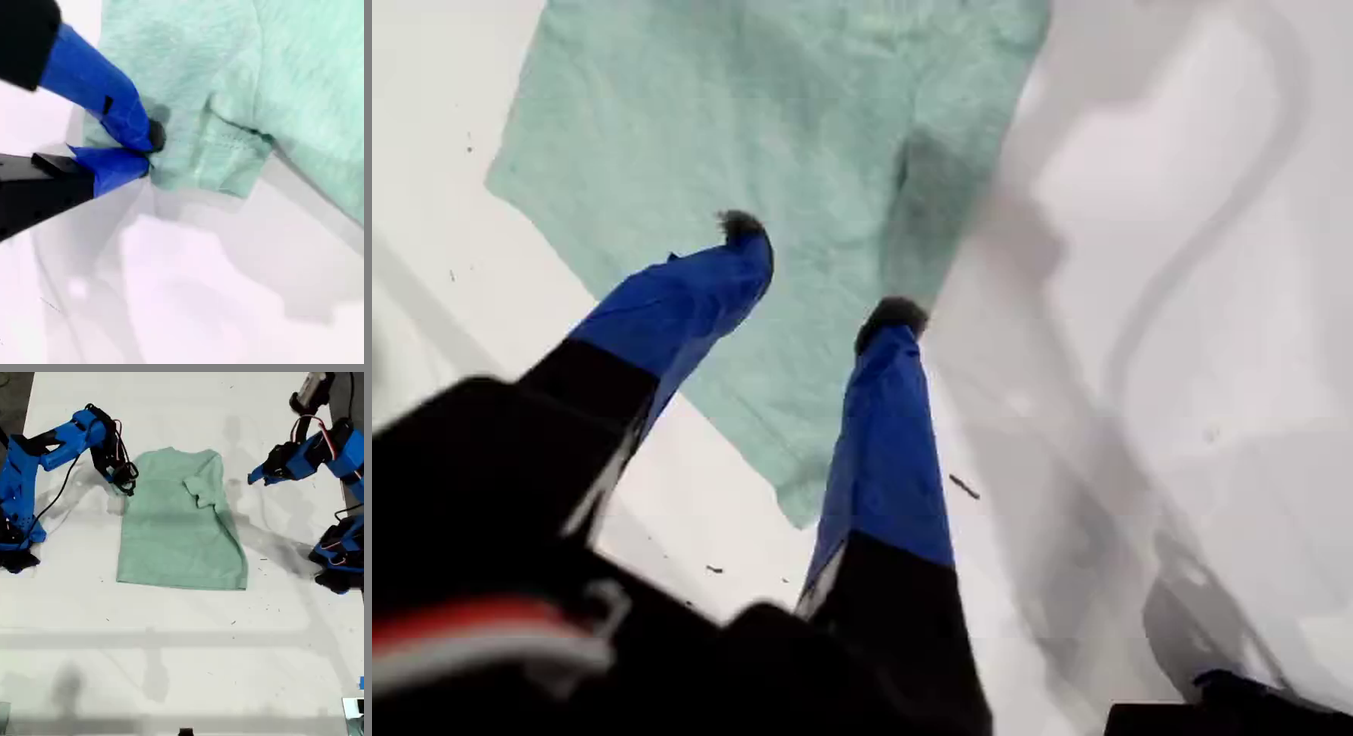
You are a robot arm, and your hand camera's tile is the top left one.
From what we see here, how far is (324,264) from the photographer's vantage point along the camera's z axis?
0.089 metres

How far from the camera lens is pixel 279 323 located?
0.328 feet

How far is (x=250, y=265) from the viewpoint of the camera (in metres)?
0.101

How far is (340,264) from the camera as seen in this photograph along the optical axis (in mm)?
87

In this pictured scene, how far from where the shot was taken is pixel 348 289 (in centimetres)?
8.7

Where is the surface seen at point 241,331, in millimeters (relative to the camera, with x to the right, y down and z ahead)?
(19, 53, 108)

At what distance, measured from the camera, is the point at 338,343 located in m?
0.091

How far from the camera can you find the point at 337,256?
0.087 m

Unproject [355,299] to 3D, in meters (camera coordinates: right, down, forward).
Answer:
(0.044, 0.033, 0.087)

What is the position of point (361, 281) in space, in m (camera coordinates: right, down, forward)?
(0.045, 0.028, 0.085)

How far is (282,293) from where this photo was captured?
97 millimetres

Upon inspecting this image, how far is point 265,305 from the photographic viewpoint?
101 millimetres
